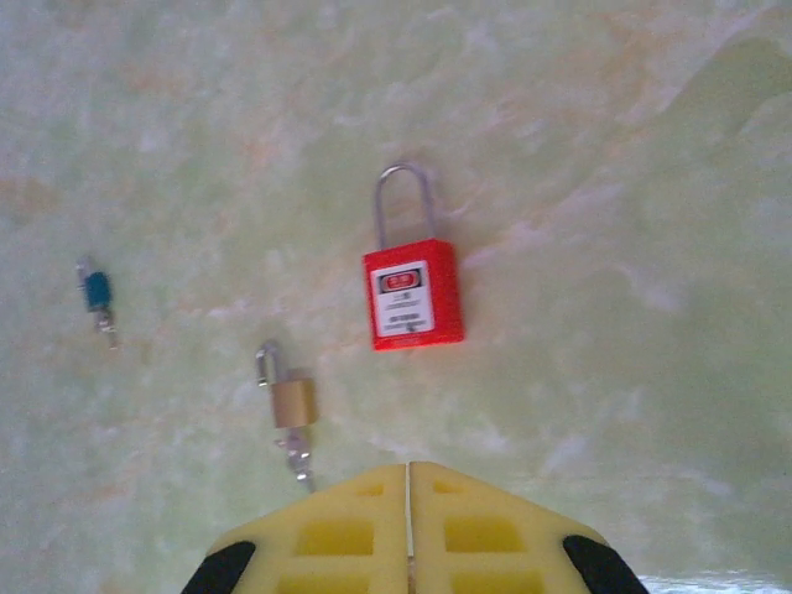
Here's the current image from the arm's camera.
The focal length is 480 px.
Operator: Compared with the small brass padlock at (x=292, y=399), does the red padlock at (x=411, y=279) have more room between it and the photo's bottom edge?
Robot: Yes.
Operator: Excluding the object nearer the left edge of the view, which one remains, the small brass padlock at (x=292, y=399) or the red padlock at (x=411, y=279)?
Robot: The red padlock.
Operator: To drag a selection box from the center of the red padlock at (x=411, y=279) to the center of the small brass padlock at (x=292, y=399) in top-origin pixel coordinates, would the y displacement be negative or positive?
Robot: Positive.
Operator: If the image were rotated 90 degrees counterclockwise, would the red padlock at (x=411, y=279) be below or above the small brass padlock at (x=292, y=399)?
Robot: Above.
